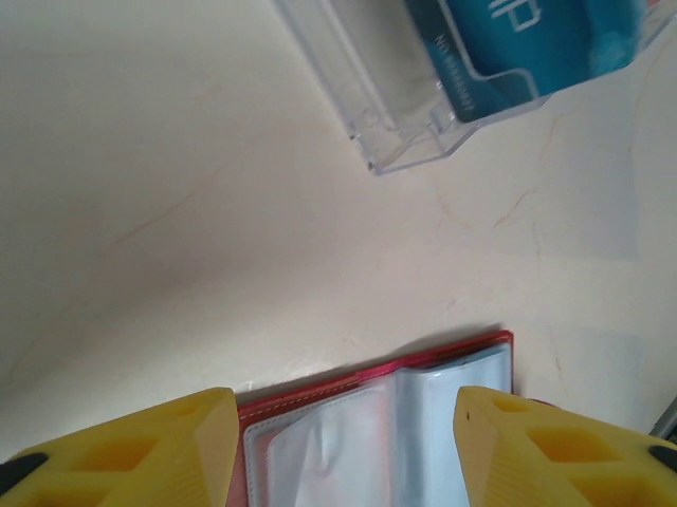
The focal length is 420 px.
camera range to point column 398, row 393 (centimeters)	16
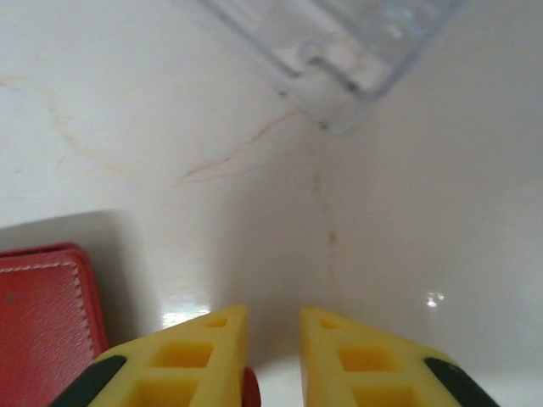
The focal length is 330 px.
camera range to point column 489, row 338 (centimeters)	9
